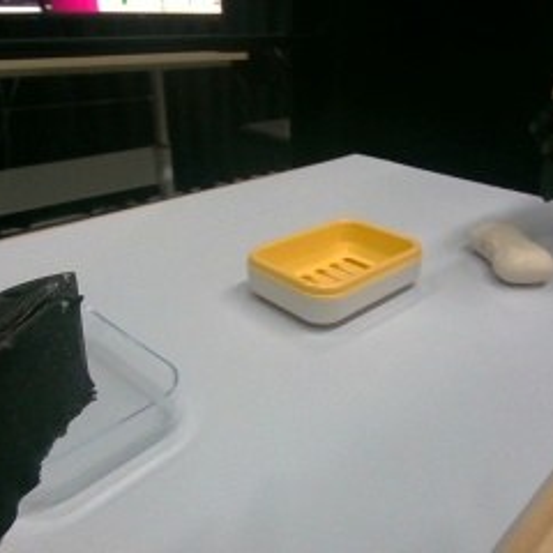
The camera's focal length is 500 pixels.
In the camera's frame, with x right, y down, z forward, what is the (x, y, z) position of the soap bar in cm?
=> (19.6, -2.2, 41.7)
